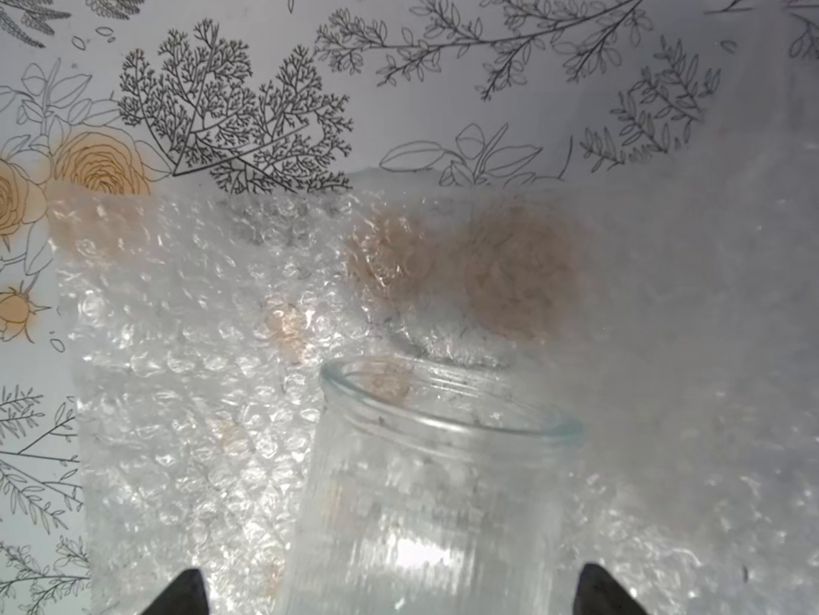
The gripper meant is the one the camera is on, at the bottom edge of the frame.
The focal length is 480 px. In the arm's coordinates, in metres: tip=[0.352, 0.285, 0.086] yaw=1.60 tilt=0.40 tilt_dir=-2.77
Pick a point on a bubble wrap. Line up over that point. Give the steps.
Bubble wrap: at (807, 367)
Going straight down, the gripper lands at: (417, 461)
Offset right in the image ≈ 0.117 m
Offset up in the image ≈ 0.034 m
Image right, in the arm's axes = (cos(yaw), sin(yaw)) = (cos(1.60), sin(1.60)) = (-0.029, 1.000)
Image up, in the arm's axes = (-sin(yaw), cos(yaw)) = (-1.000, -0.029)
Move = offset right × image right + offset up × image up = 0.117 × (-0.029, 1.000) + 0.034 × (-1.000, -0.029) = (-0.037, 0.116) m
New position = tip + move = (0.352, 0.285) + (-0.037, 0.116) = (0.315, 0.401) m
Distance to move = √((-0.037)² + 0.116²) = 0.122 m
Already lined up (within 0.02 m)? 0.122 ≥ 0.02, so no
